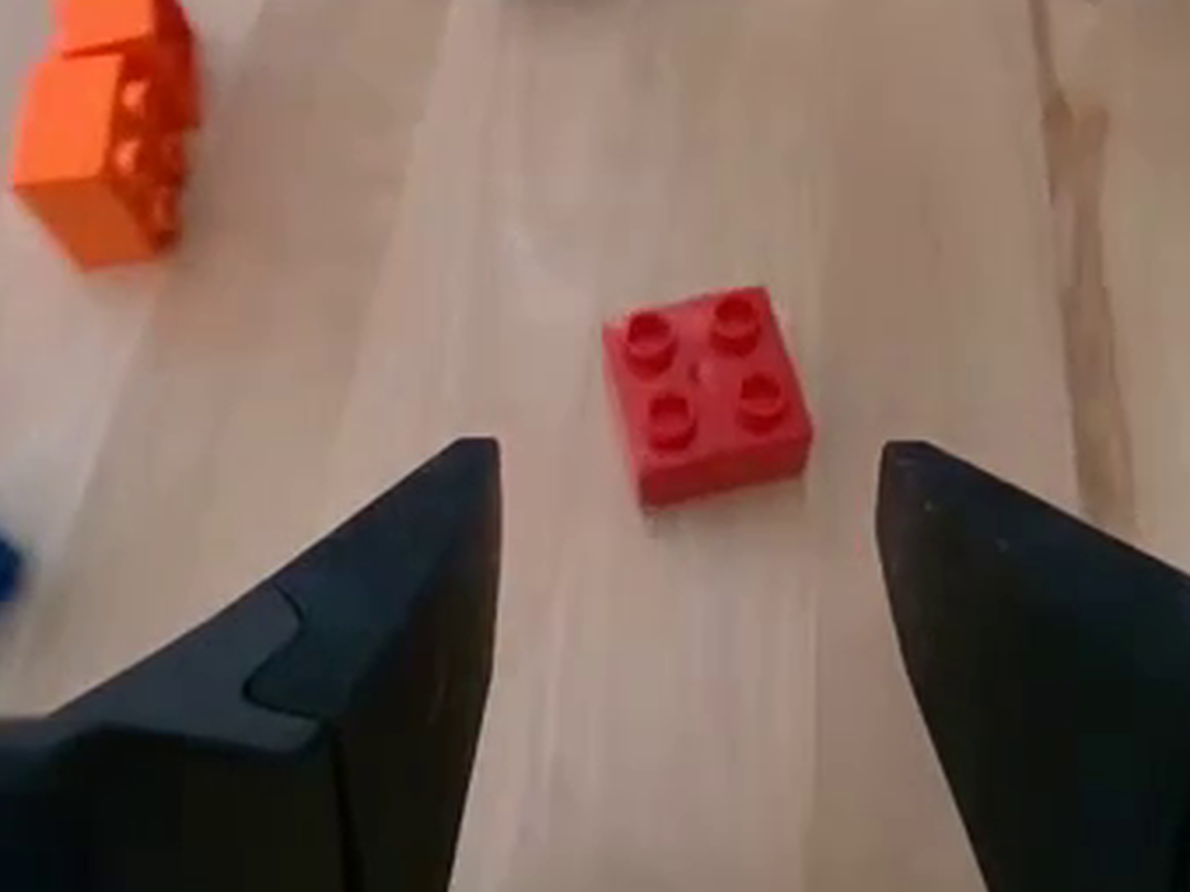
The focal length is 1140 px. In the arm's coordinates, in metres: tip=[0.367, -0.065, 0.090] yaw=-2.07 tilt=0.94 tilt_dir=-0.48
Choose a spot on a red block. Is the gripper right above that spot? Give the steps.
Red block: at (705, 400)
Spot straight below the gripper: (664, 745)
Offset right in the image ≈ 0.010 m
Offset up in the image ≈ 0.055 m
Image right, in the arm's axes = (cos(yaw), sin(yaw)) = (cos(-2.07), sin(-2.07)) = (-0.479, -0.878)
Image up, in the arm's axes = (-sin(yaw), cos(yaw)) = (0.878, -0.479)
Move = offset right · image right + offset up · image up = 0.010 · (-0.479, -0.878) + 0.055 · (0.878, -0.479) = (0.043, -0.035) m
Target = tip + move = (0.367, -0.065) + (0.043, -0.035) = (0.410, -0.100) m
Distance to move = √(0.043² + (-0.035)²) = 0.055 m
Lined up (within 0.02 m)? 0.055 ≥ 0.02, so no
